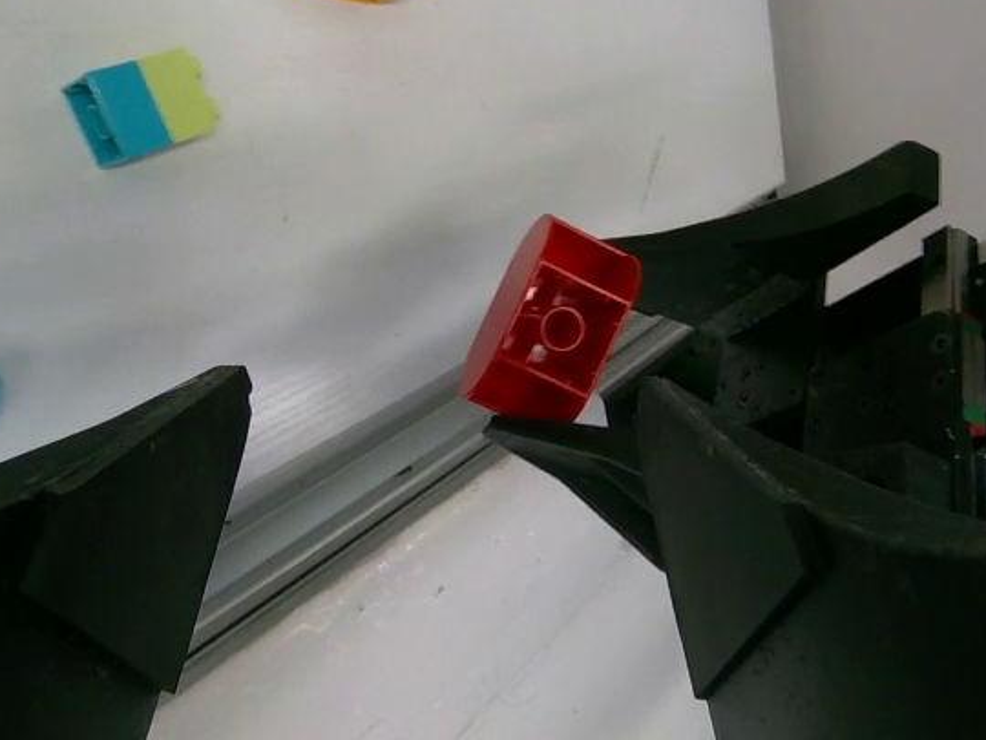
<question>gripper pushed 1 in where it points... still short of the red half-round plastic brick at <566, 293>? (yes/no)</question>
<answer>yes</answer>
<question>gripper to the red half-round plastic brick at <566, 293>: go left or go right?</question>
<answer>right</answer>
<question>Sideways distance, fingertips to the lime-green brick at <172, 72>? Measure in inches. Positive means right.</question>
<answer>-4.1</answer>
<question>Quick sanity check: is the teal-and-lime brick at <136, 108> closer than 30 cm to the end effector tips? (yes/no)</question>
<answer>yes</answer>
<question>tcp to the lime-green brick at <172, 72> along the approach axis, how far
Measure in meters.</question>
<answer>0.150</answer>
